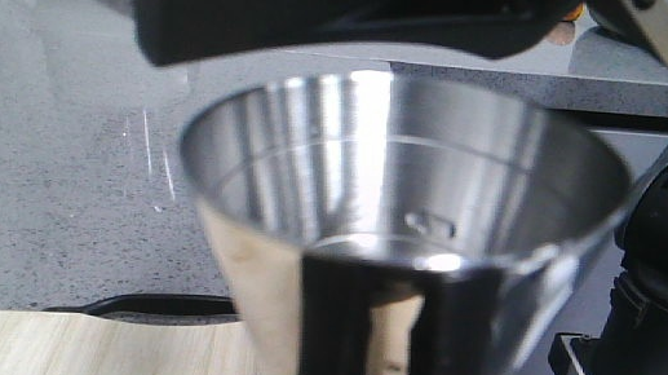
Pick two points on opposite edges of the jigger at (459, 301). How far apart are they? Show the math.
Real span ≈ 4.2 cm
Edge pixels: (258, 361), (589, 263)
Span in pixels = √((589 - 258)² + (361 - 263)²) = 345 px
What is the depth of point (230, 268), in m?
0.073
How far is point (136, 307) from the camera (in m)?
0.308
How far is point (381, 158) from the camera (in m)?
0.121
